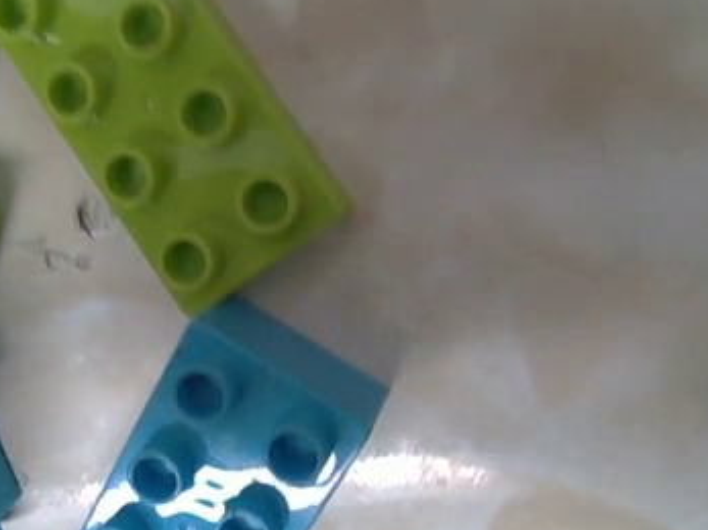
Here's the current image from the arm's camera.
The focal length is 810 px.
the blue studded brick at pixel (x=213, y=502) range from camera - 5 inches
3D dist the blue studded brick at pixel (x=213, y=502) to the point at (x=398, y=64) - 3 inches
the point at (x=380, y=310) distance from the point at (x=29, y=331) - 3 inches
